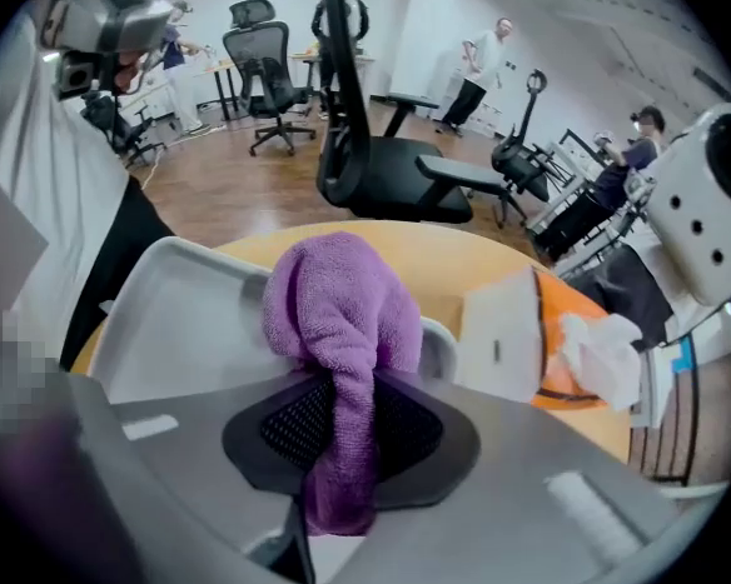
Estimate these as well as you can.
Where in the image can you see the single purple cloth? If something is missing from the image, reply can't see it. (x=334, y=313)
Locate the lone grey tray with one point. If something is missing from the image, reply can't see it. (x=185, y=318)
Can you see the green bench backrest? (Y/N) N
